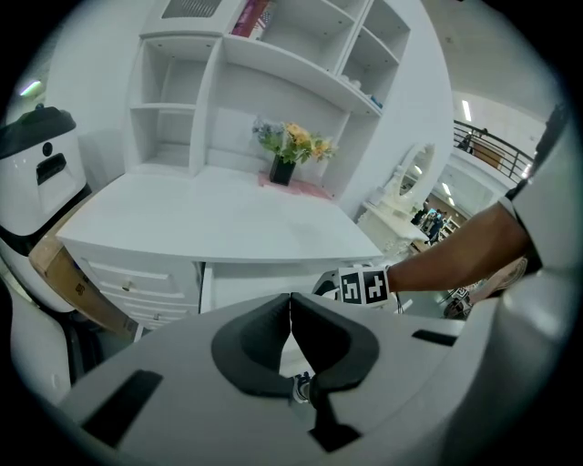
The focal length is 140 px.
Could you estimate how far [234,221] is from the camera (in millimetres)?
339

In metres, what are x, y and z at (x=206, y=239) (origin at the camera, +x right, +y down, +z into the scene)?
(-0.174, 0.022, 0.261)

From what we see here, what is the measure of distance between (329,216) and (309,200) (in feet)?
0.424

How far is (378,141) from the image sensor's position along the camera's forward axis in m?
0.791

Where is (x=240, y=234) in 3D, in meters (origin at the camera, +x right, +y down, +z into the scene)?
(-0.115, 0.012, 0.312)

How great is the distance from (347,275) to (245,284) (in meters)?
0.261

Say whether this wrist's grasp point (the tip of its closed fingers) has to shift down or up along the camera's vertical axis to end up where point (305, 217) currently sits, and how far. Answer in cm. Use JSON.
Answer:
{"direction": "up", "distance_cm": 9.5}

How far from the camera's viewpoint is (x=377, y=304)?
183 mm

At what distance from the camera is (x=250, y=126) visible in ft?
1.888

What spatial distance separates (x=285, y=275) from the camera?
42.1cm

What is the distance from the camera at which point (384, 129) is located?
0.736m

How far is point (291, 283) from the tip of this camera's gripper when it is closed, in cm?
31.6

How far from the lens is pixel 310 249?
355 mm

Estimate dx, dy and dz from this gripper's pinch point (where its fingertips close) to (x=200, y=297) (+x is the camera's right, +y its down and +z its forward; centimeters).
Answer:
(-17.8, 7.6, 11.0)

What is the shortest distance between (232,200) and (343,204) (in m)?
0.936

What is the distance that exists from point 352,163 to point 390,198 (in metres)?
0.825

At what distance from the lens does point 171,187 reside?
0.355 metres

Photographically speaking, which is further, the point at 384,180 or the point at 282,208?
the point at 384,180

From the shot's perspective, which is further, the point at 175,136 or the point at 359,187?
the point at 359,187

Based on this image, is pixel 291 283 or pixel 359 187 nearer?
pixel 291 283

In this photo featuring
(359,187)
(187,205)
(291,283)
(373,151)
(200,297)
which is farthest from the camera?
(359,187)

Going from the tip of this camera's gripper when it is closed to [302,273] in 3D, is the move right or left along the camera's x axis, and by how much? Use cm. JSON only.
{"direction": "right", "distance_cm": 3.6}

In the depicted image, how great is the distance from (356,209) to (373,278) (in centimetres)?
113.2

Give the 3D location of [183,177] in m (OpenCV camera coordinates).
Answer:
(-0.403, -0.196, 0.427)

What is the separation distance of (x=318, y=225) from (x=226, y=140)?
614 millimetres

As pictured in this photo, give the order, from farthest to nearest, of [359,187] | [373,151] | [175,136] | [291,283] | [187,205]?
[359,187] > [373,151] > [175,136] > [291,283] > [187,205]

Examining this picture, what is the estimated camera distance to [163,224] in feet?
0.794
